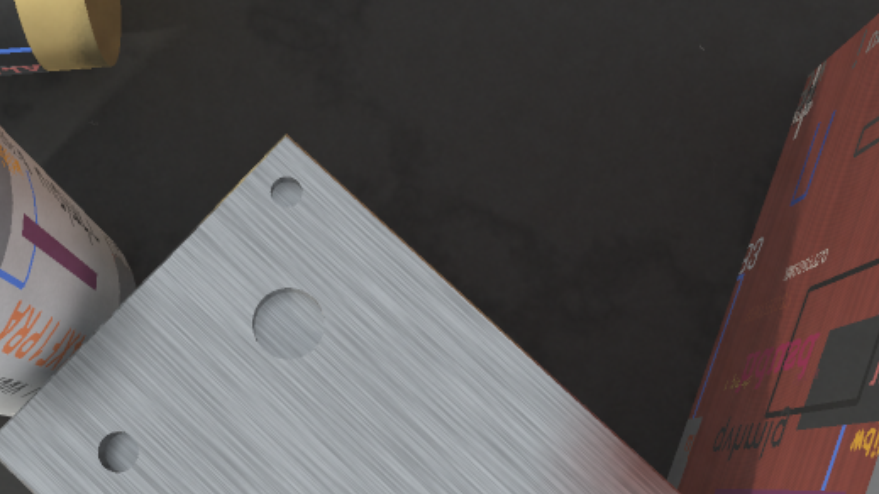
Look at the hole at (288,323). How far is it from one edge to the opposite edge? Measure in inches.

0.5

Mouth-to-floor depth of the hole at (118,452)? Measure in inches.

0.3

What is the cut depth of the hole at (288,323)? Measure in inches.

0.2

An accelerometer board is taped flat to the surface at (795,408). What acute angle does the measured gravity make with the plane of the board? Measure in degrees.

0

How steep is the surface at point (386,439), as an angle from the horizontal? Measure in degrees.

0

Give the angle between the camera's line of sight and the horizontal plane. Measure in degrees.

77

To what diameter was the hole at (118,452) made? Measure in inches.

0.3

